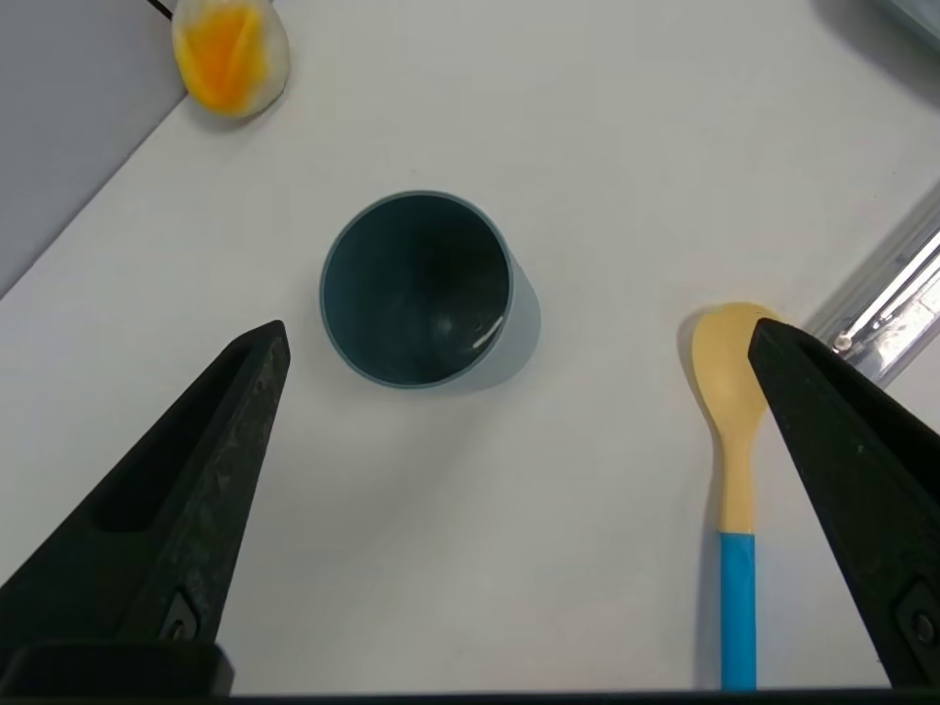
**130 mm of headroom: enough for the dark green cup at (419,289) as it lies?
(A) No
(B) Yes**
B

